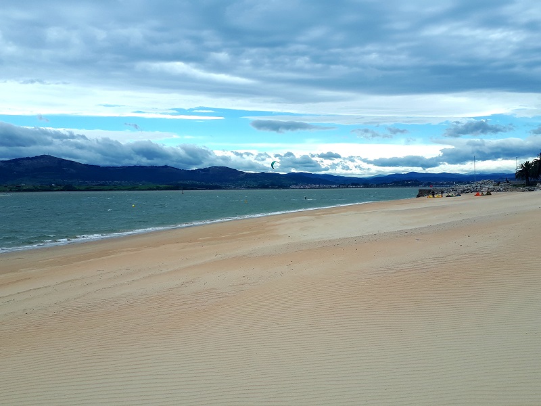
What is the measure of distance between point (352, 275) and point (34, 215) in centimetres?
5364

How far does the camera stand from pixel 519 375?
5.52 meters

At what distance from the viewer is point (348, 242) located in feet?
56.2

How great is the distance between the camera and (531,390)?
5.19 metres

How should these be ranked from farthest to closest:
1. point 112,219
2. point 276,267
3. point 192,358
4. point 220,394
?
1. point 112,219
2. point 276,267
3. point 192,358
4. point 220,394

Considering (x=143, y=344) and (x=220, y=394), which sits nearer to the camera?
(x=220, y=394)

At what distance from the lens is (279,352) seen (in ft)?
22.7

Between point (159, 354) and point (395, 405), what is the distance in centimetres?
383

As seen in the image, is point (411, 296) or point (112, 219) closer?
point (411, 296)

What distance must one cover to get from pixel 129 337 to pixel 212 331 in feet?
4.95

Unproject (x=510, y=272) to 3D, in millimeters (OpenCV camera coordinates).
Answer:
(5453, 1572, 10117)

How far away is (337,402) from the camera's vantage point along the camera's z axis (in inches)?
211

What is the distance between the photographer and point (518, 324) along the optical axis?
23.6ft

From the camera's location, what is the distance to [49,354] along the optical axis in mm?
7594

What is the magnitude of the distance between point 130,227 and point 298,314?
31423 mm

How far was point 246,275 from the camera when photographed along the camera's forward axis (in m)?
12.6

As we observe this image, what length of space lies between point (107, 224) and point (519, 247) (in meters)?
36.2

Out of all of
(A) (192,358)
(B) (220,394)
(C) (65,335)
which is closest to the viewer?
(B) (220,394)

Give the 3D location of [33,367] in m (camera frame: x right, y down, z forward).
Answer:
(-3.78, 2.63, 7.12)

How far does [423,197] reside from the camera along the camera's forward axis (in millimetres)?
67312

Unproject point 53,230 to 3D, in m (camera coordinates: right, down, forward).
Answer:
(-17.33, 2.18, 35.56)

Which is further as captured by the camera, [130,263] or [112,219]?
[112,219]

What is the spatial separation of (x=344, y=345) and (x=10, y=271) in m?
15.1
